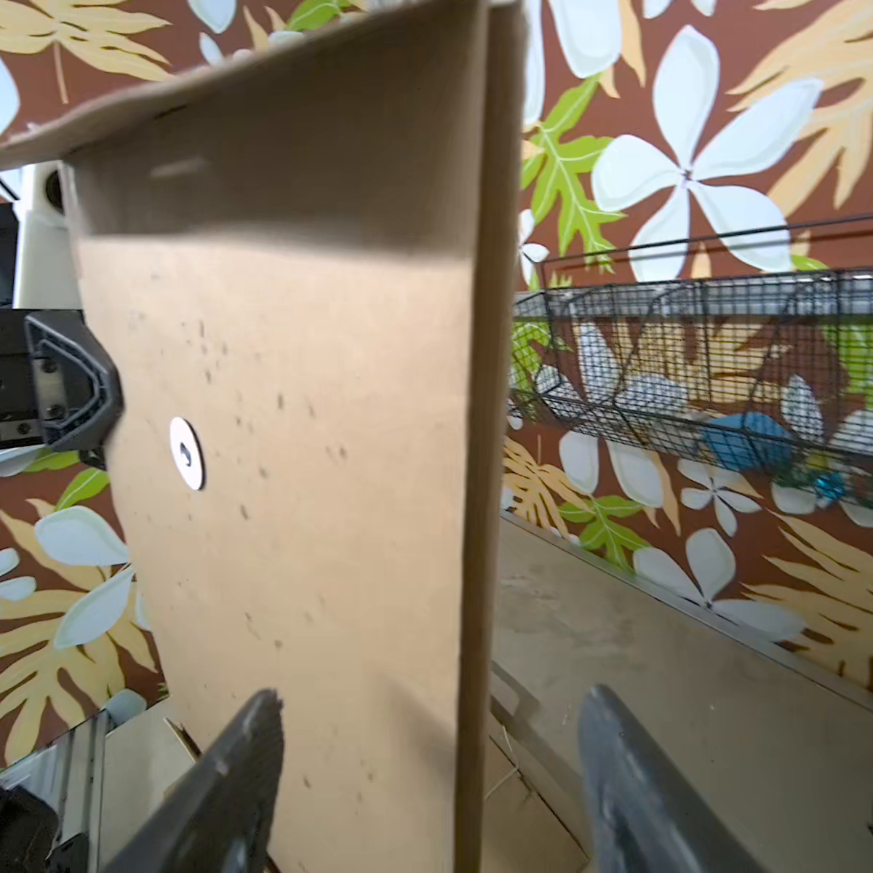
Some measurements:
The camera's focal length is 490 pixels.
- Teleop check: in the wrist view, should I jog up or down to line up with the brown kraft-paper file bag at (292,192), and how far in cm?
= up 8.5
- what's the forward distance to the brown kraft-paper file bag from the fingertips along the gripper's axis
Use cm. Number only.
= 4.1
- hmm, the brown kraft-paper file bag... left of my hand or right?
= left
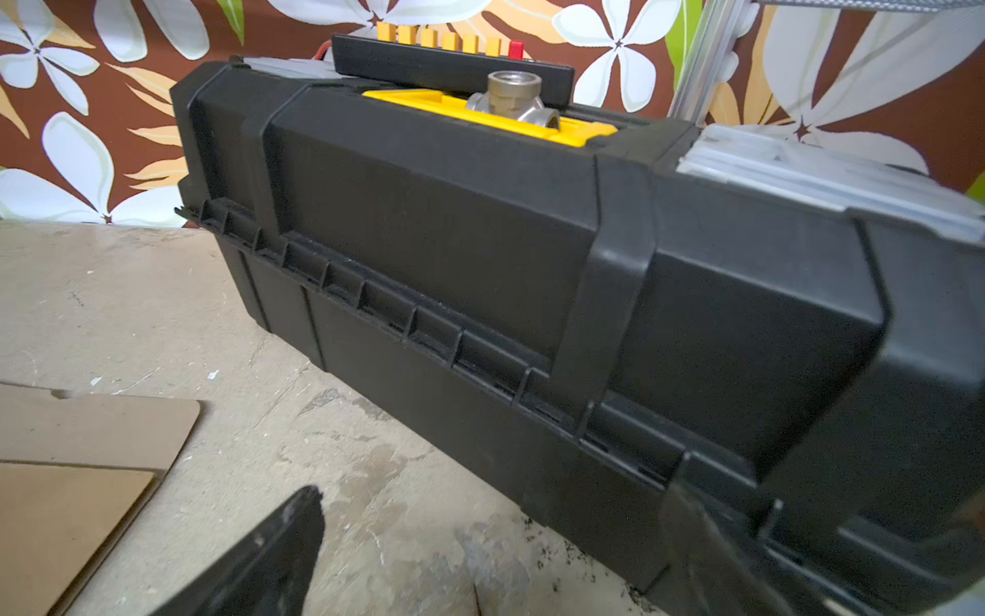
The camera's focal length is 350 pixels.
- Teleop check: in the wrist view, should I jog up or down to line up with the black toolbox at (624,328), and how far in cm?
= up 3.3
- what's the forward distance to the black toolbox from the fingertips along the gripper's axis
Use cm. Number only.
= 3.3
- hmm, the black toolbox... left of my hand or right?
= right
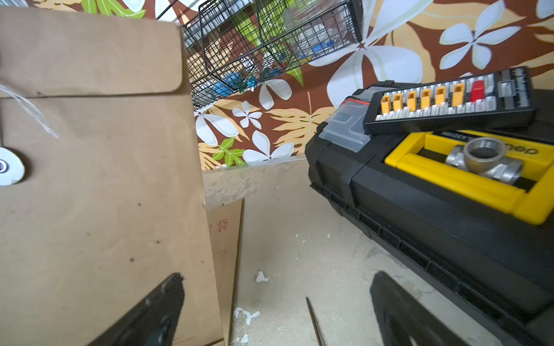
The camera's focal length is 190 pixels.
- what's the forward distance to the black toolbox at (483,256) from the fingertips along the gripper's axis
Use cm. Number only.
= 4.6
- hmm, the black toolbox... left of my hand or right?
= right
